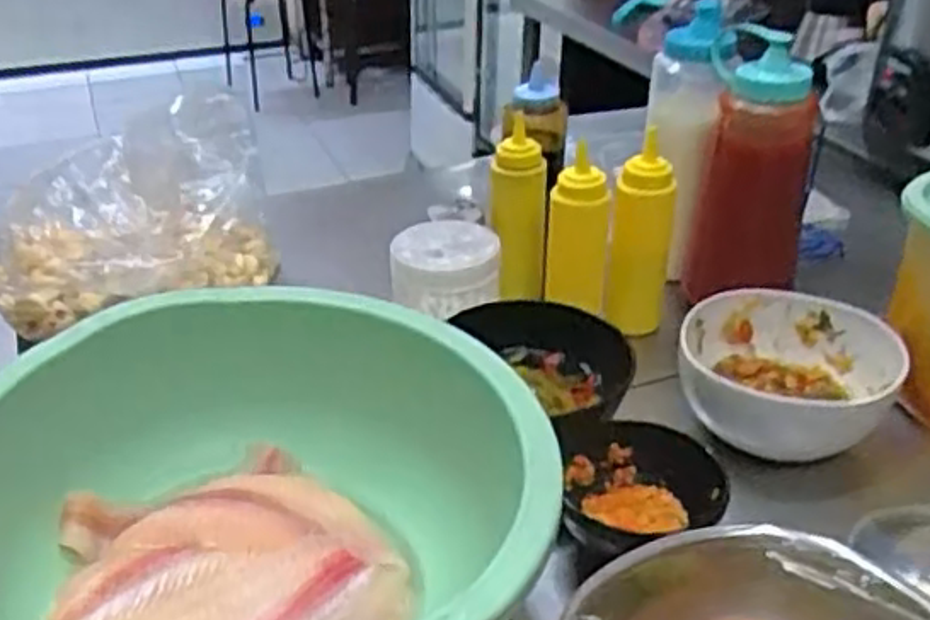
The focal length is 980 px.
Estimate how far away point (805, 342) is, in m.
0.698
